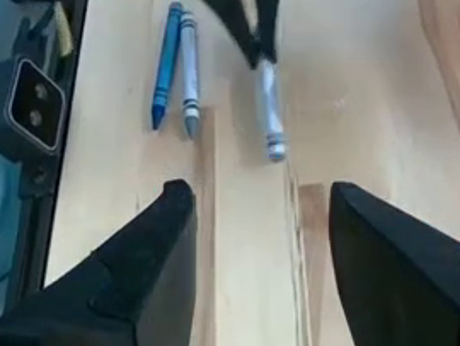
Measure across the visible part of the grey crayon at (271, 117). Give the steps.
Real size: about 5.7 cm
Edges: (262, 60), (278, 161)
Size in pixels = sqrt((278 - 262)^2 + (161 - 60)^2) = 102 px
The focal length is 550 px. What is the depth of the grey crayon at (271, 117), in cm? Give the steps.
Depth = focal length * real size / size in pixels = 550 * 5.7 / 102 = 30.7 cm
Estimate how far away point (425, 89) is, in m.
0.29
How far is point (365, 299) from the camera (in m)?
0.09
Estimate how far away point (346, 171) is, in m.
0.28
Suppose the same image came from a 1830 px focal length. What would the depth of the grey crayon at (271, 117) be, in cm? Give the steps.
Depth = focal length * real size / size in pixels = 1830 * 5.7 / 102 = 102.3 cm
